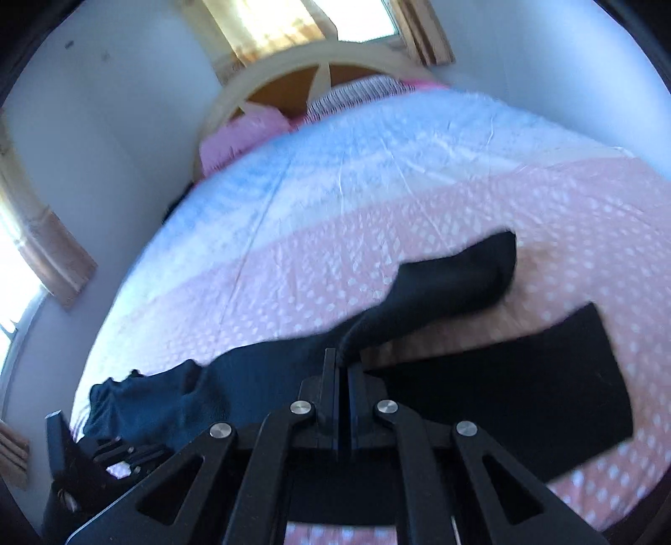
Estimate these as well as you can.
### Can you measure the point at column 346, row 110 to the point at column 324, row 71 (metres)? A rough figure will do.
~0.64 metres

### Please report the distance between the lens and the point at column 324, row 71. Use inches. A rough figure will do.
~54 inches

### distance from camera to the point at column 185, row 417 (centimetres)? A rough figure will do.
~22 centimetres

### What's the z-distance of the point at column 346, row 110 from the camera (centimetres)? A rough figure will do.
~116 centimetres

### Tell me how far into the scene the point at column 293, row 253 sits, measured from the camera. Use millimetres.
~372 millimetres

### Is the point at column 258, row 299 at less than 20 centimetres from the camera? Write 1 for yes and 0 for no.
0

